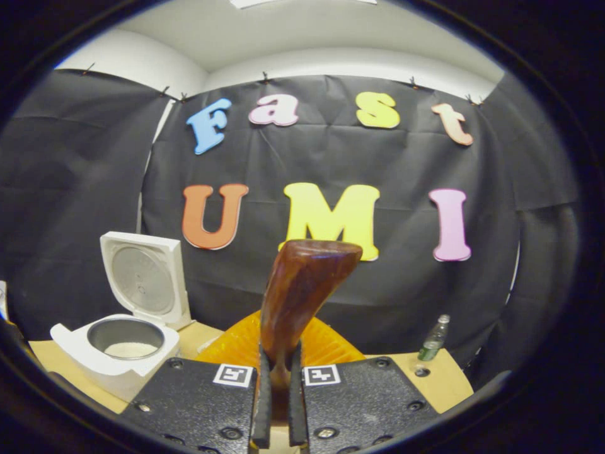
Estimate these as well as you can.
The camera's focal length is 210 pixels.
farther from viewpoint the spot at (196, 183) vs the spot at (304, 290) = spot at (196, 183)
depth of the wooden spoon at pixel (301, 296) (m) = 0.07
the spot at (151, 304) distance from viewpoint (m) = 0.36
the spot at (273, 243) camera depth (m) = 0.72
